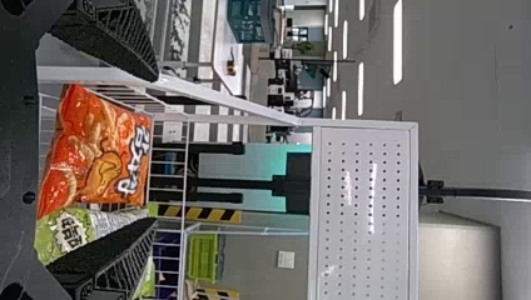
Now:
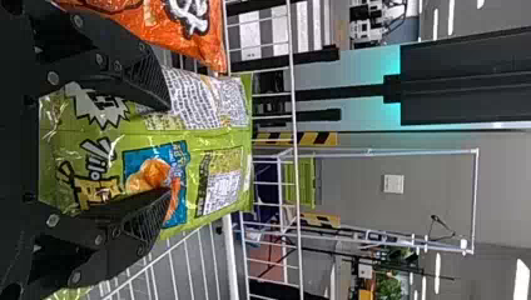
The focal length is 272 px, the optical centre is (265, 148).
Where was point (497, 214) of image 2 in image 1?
hidden
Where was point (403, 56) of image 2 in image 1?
[288, 162]
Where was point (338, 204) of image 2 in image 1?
[238, 279]
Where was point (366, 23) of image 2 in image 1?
[280, 109]
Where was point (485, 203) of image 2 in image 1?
hidden
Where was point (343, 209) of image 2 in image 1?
[243, 284]
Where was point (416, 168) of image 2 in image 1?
[304, 246]
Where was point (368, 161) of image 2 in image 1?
[265, 239]
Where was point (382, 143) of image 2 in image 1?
[278, 222]
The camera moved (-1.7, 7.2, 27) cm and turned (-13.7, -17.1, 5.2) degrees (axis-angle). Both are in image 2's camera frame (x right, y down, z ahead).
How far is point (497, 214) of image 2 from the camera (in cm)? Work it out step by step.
Match in image 1: hidden, so can't triangulate
Estimated depth ≈ 163.4 cm
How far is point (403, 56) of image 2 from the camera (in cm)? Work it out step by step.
Match in image 1: (288, 162)
Lens distortion: small
Corrected for the turn = (288, 162) rotated by (13.7, 17.1, -5.2) degrees = (374, 88)
Shift in y = 88 − 56 = 32 px
Pixels from centre = 88 − 148 = -60 px
Depth = (focal length × move down − pixels from centre × move ahead) / shift = (272 × 7.2 − (-60) × 27) / 32 = (1958.4 − (-1620)) / 32 = 3578.4 / 32 = 111.8 cm
